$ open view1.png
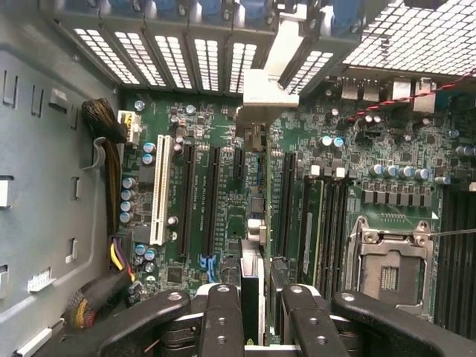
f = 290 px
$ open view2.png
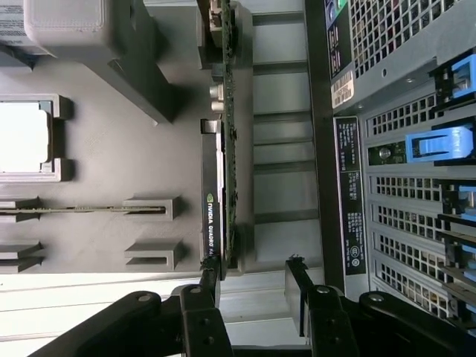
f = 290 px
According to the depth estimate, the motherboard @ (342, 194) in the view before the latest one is 24.4 cm from the camera.
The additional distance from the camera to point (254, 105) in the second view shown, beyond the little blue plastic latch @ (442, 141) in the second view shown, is 13.3 cm.
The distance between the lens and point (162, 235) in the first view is 22.8 cm.
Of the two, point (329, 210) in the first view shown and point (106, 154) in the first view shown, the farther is point (329, 210) in the first view shown.
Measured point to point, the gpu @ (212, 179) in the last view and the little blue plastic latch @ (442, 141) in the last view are 10.3 cm apart.
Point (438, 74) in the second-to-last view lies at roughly 21.7 cm from the camera.
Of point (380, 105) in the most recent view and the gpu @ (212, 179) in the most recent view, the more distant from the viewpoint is point (380, 105) in the most recent view.
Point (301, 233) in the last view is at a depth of 23.8 cm.
